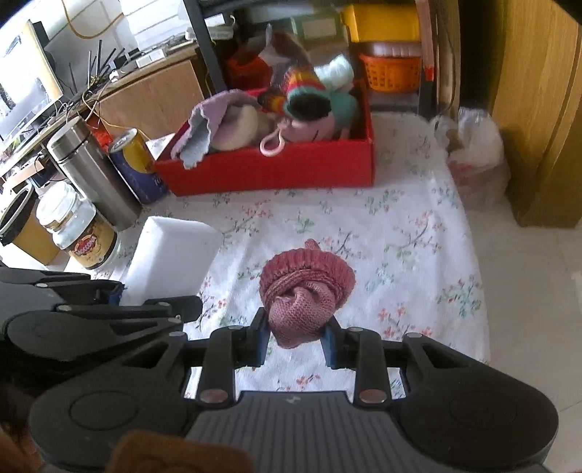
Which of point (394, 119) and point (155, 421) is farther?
point (394, 119)

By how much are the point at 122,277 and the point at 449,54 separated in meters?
0.836

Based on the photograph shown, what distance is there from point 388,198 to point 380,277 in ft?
0.343

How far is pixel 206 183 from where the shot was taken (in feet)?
1.147

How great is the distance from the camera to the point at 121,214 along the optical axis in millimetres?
351

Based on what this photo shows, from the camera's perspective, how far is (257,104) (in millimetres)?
301

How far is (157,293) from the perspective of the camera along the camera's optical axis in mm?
147

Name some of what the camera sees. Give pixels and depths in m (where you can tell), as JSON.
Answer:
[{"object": "plastic bag", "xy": [473, 160], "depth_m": 0.404}, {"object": "wooden cabinet", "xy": [538, 108]}]

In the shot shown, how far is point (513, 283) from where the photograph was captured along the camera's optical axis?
1.544 feet

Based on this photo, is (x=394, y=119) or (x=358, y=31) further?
(x=358, y=31)

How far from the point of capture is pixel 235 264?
11.62 inches

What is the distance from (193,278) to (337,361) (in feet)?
0.346

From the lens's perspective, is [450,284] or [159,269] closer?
[159,269]

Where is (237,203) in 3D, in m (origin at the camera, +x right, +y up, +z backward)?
(-0.073, 0.065, -0.346)

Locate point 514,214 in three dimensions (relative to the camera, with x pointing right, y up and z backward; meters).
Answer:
(0.597, 0.104, -0.545)

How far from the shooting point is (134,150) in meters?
0.306

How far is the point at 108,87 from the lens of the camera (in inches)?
23.71

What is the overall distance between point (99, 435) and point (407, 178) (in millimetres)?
362
